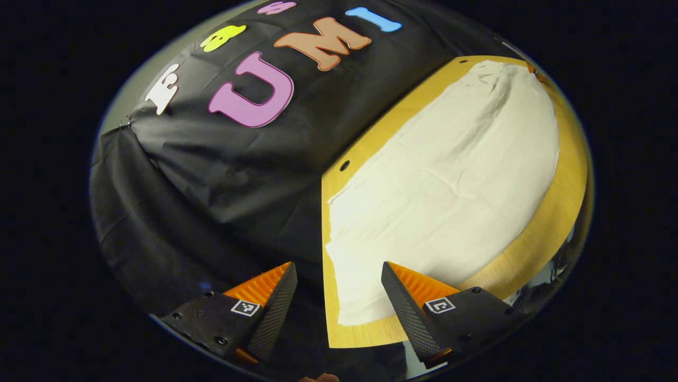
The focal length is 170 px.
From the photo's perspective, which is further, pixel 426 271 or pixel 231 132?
pixel 231 132

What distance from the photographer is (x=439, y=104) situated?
13.75 inches

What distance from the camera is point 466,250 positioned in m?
0.14

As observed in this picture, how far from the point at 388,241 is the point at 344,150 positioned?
0.55m

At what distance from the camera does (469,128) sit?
22.1 centimetres

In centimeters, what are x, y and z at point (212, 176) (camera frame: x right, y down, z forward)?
(-52.3, -8.5, 55.5)

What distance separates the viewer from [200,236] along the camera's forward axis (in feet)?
1.63

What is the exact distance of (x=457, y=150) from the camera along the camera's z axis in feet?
0.74

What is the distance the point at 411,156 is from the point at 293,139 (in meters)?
0.47

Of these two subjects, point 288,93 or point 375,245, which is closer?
point 375,245

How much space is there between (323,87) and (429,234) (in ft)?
2.08

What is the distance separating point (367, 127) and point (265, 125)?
41.8 cm

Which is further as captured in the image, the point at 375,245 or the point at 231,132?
the point at 231,132

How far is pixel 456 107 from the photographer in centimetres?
28.0

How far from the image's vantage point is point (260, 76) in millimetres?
423

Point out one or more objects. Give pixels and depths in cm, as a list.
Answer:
- trousers (444, 180): 22.2 cm
- black cloth wall (238, 175): 60.1 cm

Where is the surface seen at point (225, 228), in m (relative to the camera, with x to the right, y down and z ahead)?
(-0.521, 0.178, 0.636)

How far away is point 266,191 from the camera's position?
26.39 inches
